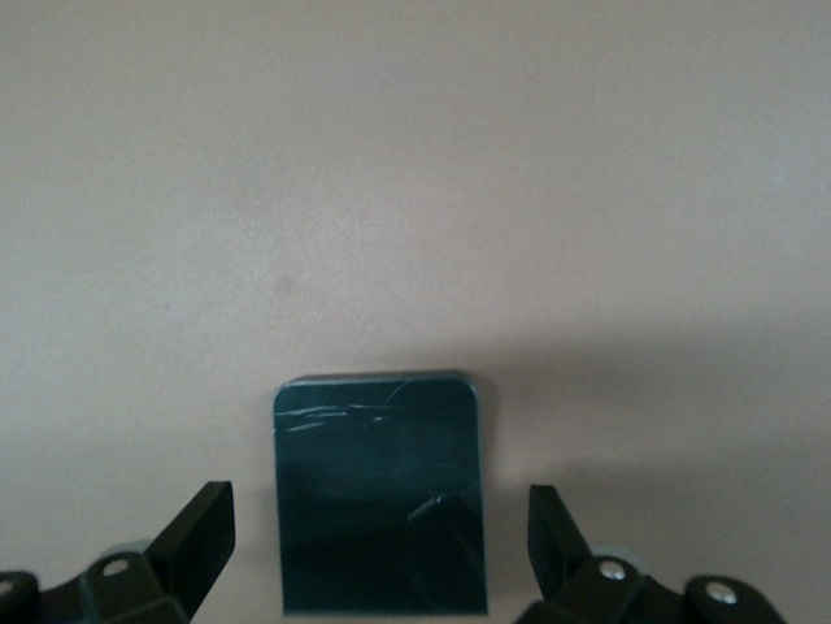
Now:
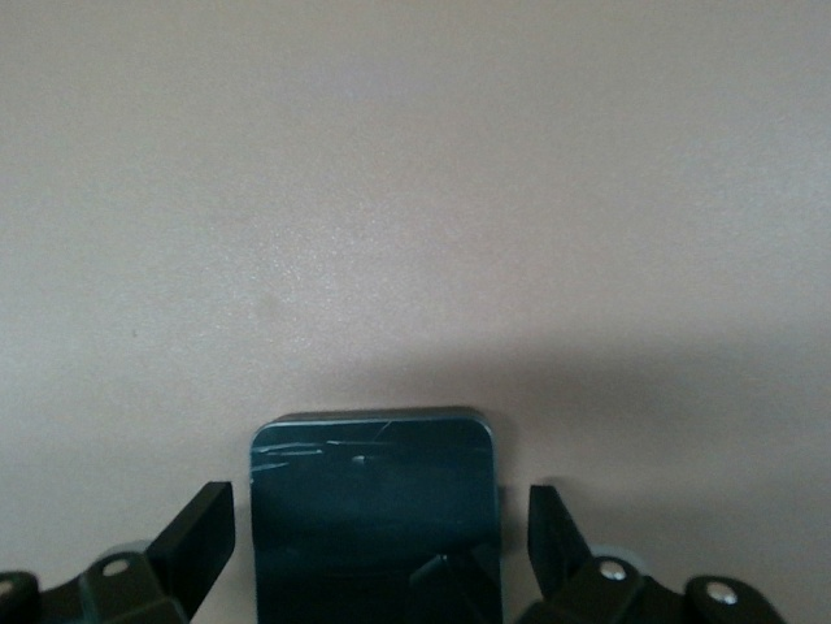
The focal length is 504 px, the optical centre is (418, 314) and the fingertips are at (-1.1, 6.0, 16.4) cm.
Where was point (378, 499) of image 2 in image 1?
[386, 452]
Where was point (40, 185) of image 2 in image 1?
[82, 175]
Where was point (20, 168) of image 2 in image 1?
[62, 160]
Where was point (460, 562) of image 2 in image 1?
[450, 501]
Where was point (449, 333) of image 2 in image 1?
[442, 308]
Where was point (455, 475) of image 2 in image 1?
[448, 429]
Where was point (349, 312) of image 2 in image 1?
[356, 289]
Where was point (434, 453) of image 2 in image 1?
[431, 411]
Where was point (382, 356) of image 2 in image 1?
[383, 327]
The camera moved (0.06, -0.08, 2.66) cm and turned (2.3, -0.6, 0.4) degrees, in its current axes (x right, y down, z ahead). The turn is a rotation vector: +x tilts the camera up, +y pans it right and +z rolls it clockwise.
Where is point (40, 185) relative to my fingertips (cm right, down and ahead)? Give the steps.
Match in image 1: (82, 175)
Lens distortion: small
Corrected for the turn = (82, 175) rotated by (-2.3, 0.6, -0.4) degrees = (92, 200)
Shift in x = 92 - 40 = 52 px
Pixels from centre = 92 - 418 = -326 px
Depth = (focal length * move right - pixels from centre * move ahead) / shift = (504 * 0.06 - (-326) * 2.66) / 52 = (30.24 - (-867.16)) / 52 = 897.4 / 52 = 17.3 cm
Right of the camera: about -13.2 cm
Down from the camera: about -4.4 cm
Offset = (right, down, depth) - fingertips = (-13.2, -4.4, 17.3) - (-1.1, 6.0, 16.4) = (-12.1, -10.4, 0.9) cm
If I closed now, would that point be between the fingertips? no
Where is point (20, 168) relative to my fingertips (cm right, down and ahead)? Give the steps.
Match in image 1: (62, 160)
Lens distortion: small
Corrected for the turn = (62, 160) rotated by (-2.3, 0.6, -0.4) degrees = (73, 185)
Shift in x = 73 - 20 = 53 px
Pixels from centre = 73 - 418 = -345 px
Depth = (focal length * move right - pixels from centre * move ahead) / shift = (504 * 0.06 - (-345) * 2.66) / 53 = (30.24 - (-917.7)) / 53 = 947.94 / 53 = 17.9 cm
Right of the camera: about -14.3 cm
Down from the camera: about -5.2 cm
Offset = (right, down, depth) - fingertips = (-14.3, -5.2, 17.9) - (-1.1, 6.0, 16.4) = (-13.2, -11.2, 1.5) cm
If I closed now, would that point be between the fingertips? no
